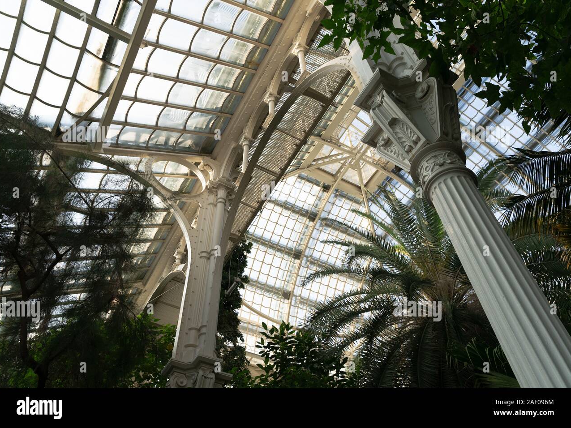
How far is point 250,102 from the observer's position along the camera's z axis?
44.7 feet

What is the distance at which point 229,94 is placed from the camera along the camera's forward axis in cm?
1366

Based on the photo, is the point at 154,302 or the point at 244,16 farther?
the point at 154,302

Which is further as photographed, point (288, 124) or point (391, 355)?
point (288, 124)

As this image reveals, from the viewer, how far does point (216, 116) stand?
14.1 meters

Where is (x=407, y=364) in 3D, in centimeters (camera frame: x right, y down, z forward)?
(245, 302, 998)

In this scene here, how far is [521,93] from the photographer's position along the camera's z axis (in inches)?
161

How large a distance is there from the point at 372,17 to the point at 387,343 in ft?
25.1

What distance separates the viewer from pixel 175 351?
10476mm

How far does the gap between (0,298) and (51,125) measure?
6503mm

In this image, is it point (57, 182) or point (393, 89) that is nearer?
point (393, 89)

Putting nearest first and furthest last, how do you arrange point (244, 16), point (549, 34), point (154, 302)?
point (549, 34) → point (244, 16) → point (154, 302)

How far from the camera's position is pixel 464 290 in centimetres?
1103

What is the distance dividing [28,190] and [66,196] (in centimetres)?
86

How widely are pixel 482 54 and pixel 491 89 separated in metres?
0.34

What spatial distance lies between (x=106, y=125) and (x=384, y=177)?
1936cm

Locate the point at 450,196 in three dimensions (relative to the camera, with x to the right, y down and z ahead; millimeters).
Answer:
(1482, -159, 4469)

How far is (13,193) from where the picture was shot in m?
6.72

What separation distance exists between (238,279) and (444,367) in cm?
774

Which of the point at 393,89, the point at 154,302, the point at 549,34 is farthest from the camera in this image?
the point at 154,302

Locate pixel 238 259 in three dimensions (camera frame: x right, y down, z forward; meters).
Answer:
(-1.66, 1.61, 17.41)

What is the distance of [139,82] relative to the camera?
12.4 meters

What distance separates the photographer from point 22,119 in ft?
25.4
